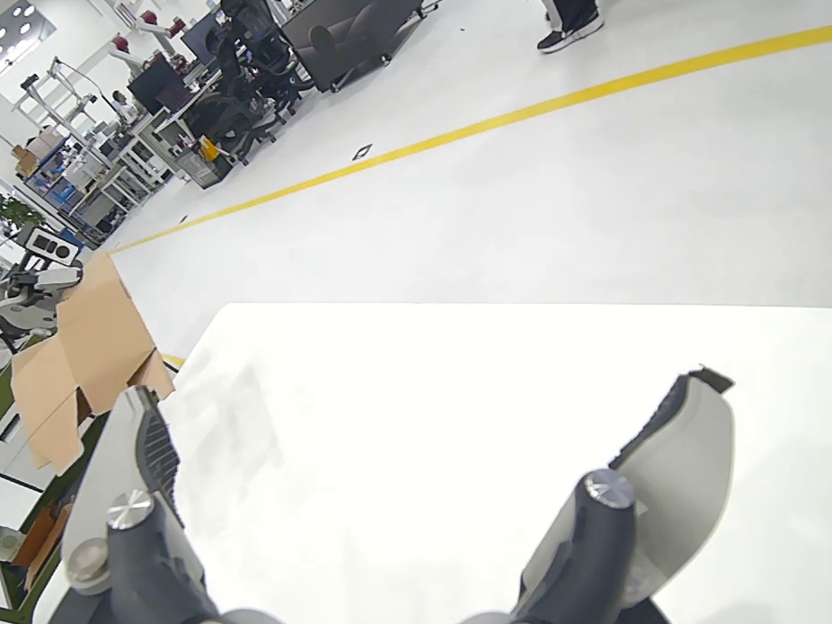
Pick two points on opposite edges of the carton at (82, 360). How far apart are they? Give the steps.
True size ≈ 16.2 cm
Edge pixels: (17, 408), (141, 318)
Size in pixels = √((141 - 17)² + (408 - 318)²) = 153 px
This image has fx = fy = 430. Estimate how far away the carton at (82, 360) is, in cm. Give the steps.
Depth = focal length × true size / size in pixels = 430 × 16.2 / 153 = 45.5 cm
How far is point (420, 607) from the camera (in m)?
0.305
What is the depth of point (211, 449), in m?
0.559
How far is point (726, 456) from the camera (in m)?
0.073
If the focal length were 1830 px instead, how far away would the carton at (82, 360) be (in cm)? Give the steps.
Depth = focal length × true size / size in pixels = 1830 × 16.2 / 153 = 193.8 cm
